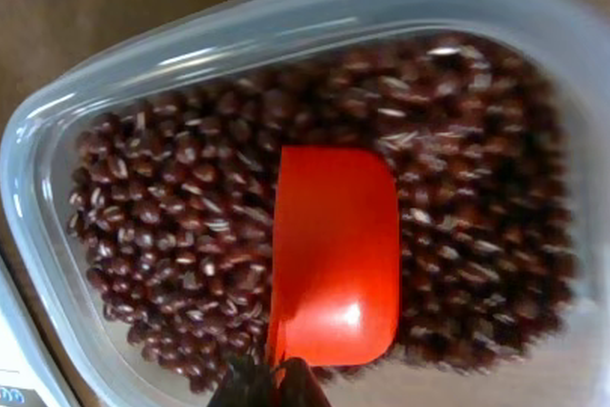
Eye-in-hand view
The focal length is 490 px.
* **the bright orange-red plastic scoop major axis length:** 5.2 centimetres.
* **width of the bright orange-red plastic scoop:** 3.0 centimetres.
